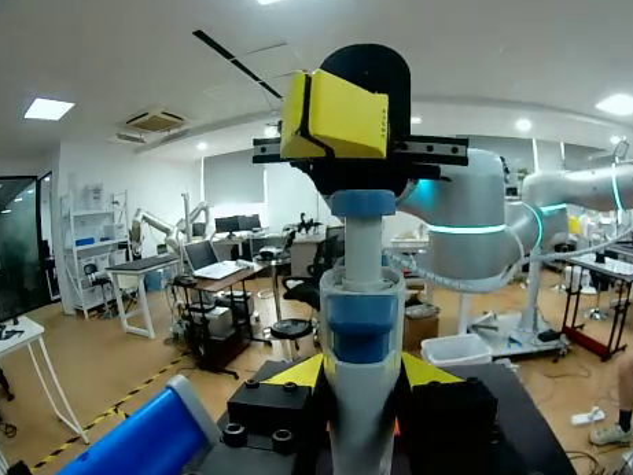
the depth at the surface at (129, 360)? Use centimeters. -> Approximately 213cm.
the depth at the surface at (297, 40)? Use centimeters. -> Approximately 205cm.
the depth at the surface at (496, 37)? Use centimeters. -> Approximately 165cm.
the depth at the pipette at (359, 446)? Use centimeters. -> Approximately 9cm.
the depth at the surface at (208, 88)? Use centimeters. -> Approximately 282cm.
